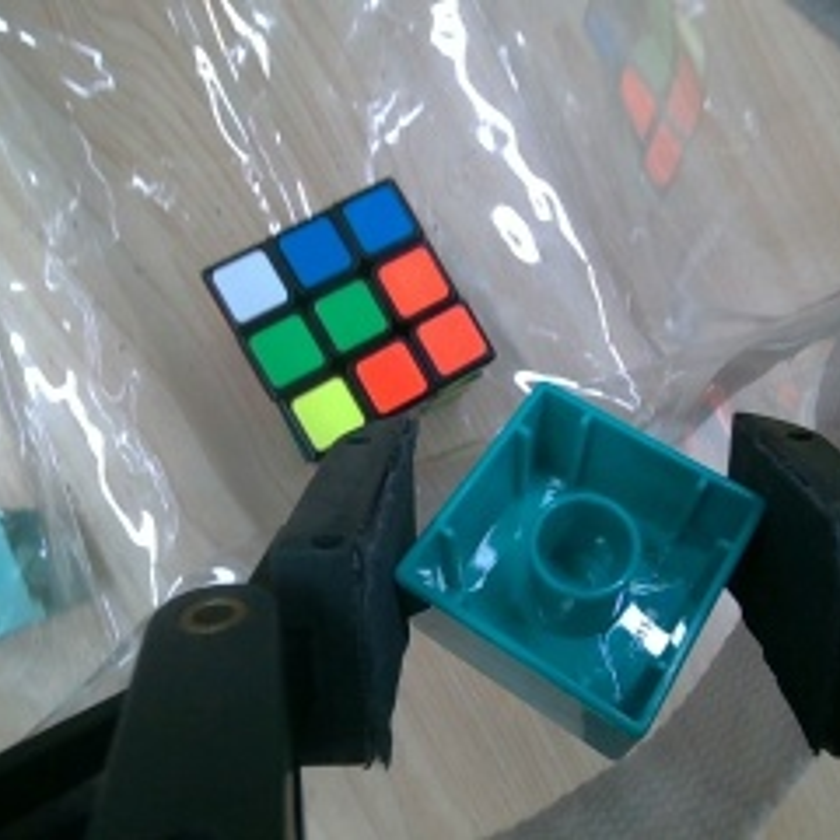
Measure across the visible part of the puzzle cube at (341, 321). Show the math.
Physical size ≈ 5.2 cm
Opposite edges: (258, 366), (440, 269)
Size in the image = sqrt((440 - 258)^2 + (366 - 269)^2) = 206 px
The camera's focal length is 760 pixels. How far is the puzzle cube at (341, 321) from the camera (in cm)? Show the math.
Depth = focal length * physical size / size in the image = 760 * 5.2 / 206 = 19.2 cm
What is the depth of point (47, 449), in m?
0.230
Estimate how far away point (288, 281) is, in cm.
19.2
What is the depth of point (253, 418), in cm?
24.3
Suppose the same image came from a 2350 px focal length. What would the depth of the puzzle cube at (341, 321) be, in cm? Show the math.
Depth = focal length * physical size / size in the image = 2350 * 5.2 / 206 = 59.3 cm
